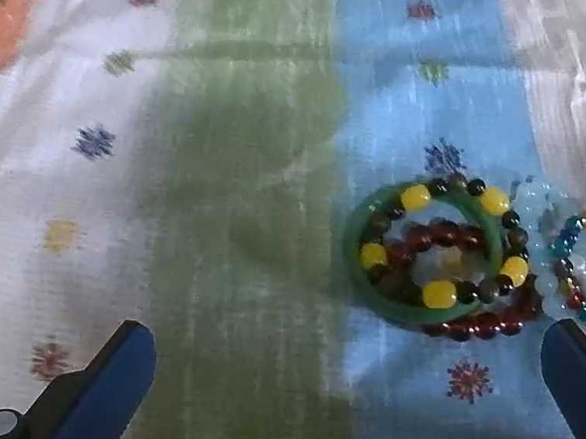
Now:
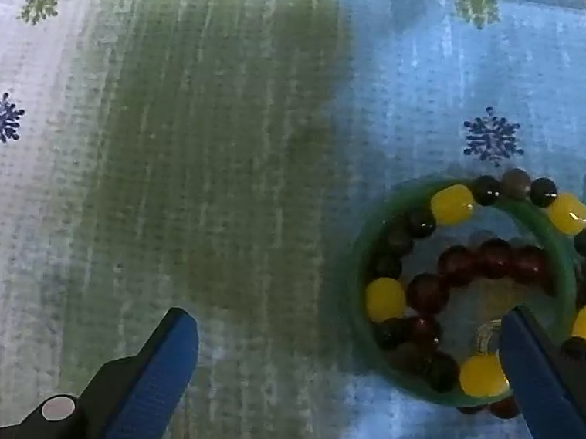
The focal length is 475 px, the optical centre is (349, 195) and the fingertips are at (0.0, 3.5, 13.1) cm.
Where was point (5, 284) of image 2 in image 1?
[106, 248]
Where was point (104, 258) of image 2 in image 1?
[183, 232]
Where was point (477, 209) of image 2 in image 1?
[432, 200]
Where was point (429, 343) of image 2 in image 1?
[403, 280]
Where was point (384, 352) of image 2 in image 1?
[374, 286]
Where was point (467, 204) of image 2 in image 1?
[424, 196]
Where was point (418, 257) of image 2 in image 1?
[394, 231]
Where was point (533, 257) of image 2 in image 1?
[473, 233]
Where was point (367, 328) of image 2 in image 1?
[363, 274]
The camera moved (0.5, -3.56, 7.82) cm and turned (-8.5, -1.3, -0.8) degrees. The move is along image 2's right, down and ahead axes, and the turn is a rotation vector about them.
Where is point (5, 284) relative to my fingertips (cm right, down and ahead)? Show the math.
In image 1: (106, 248)
Lens distortion: too large to triangulate
Depth ~ 12.5 cm
Right of the camera ~ -11.4 cm
Down from the camera ~ 2.9 cm
Offset = (right, down, depth) - fingertips = (-11.4, 2.9, 12.5) - (0.0, 3.5, 13.1) = (-11.4, -0.6, -0.6) cm
Between the fingers? no
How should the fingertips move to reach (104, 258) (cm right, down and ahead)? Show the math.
In image 1: (183, 232)
Lens distortion: large, but it mostly cancels out here
Without the rotation = (183, 232) rotated by (8.5, 1.3, 0.8) degrees = (195, 159)
Disparity in y = 159 - 258 = -99 px
Pixels from centre = 159 - 195 = -36 px
Depth = (focal length * move down - pixels from centre * move ahead) / disparity = (475 * (-3.56) - (-36) * 7.82) / (-99) = (-1691 - (-281.52)) / (-99) = -1409.48 / (-99) = 14.2 cm
Right of the camera ~ -8.1 cm
Down from the camera ~ 2.1 cm
Offset = (right, down, depth) - fingertips = (-8.1, 2.1, 14.2) - (0.0, 3.5, 13.1) = (-8.1, -1.4, 1.1) cm
Between the fingers? no
